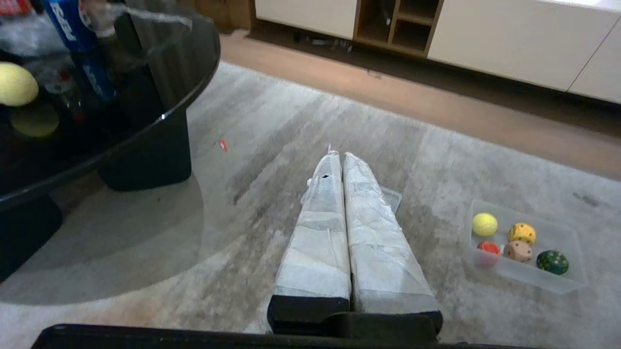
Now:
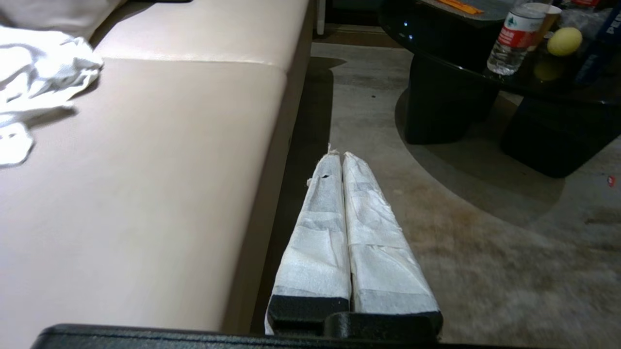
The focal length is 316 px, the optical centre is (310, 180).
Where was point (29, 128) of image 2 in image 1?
out of view
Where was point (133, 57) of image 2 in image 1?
out of view
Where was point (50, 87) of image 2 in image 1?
out of view
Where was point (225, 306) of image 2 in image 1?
out of view
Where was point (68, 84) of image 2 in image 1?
out of view
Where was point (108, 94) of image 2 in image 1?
out of view
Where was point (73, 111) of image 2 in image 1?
out of view
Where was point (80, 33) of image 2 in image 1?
out of view
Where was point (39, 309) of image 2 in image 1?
out of view
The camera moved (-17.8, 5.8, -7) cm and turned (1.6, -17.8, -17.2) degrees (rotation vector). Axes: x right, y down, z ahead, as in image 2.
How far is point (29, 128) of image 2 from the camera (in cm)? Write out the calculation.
Same point in image 1: out of view, so can't triangulate
Depth ≈ 50.2 cm
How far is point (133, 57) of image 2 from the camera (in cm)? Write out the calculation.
Same point in image 1: out of view, so can't triangulate
Depth ≈ 74.4 cm
